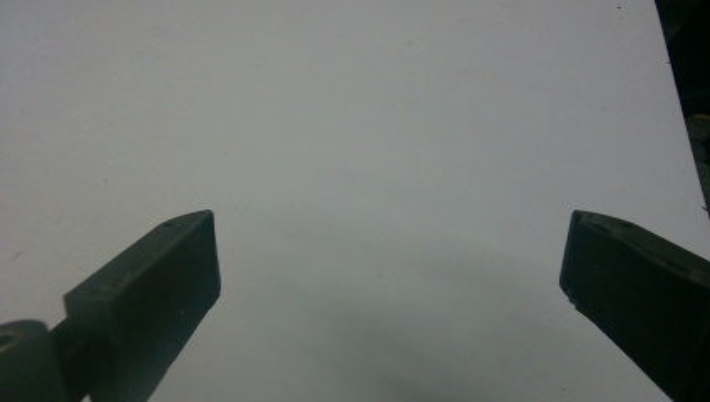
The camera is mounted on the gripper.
What is the Euclidean distance between pixel (628, 37) and pixel (56, 154)? In metres, please.
Answer: Somewhere around 0.370m.
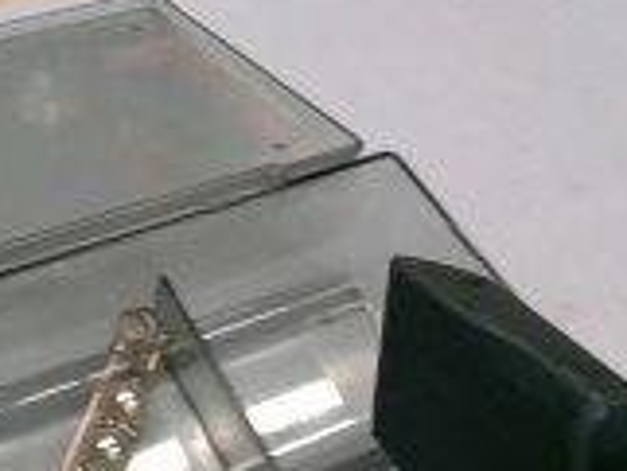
What is the Euclidean distance between pixel (107, 317) and pixel (79, 68)? In metres, please.
Answer: Somewhere around 0.101m.
